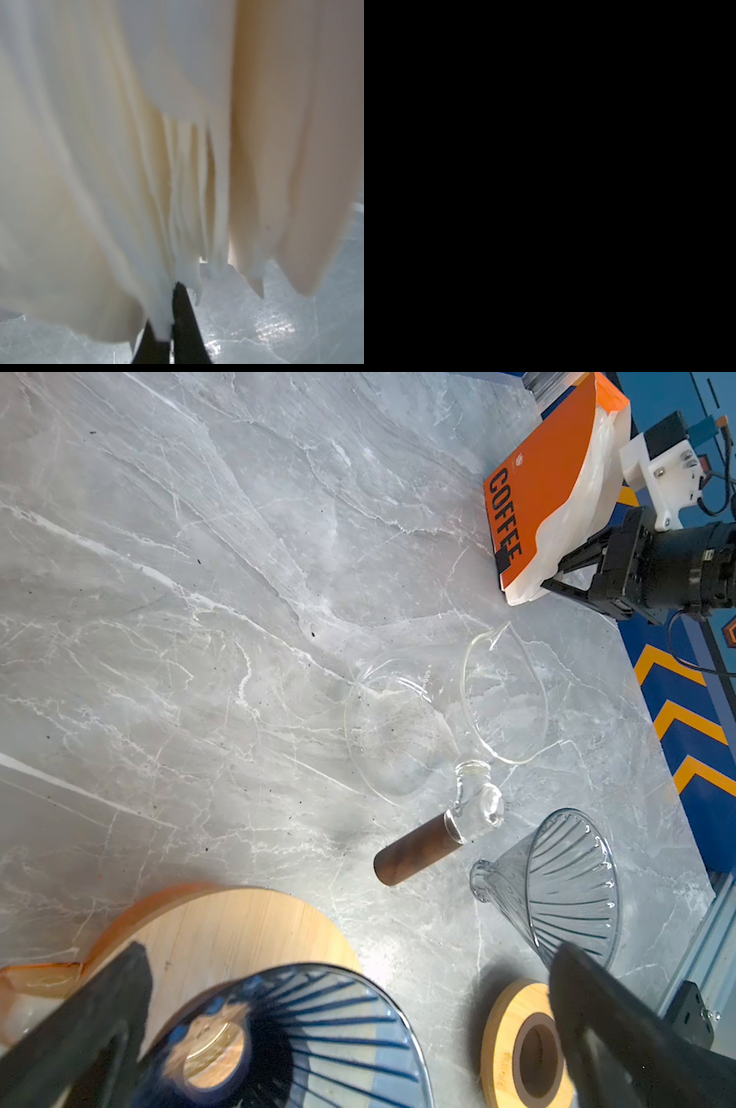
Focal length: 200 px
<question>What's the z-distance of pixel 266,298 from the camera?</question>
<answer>Estimated at 5.1 inches.</answer>
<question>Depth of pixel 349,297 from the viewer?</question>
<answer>It's roughly 4.9 inches from the lens.</answer>
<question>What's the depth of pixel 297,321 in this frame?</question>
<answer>The camera is 5.0 inches from pixel 297,321.</answer>
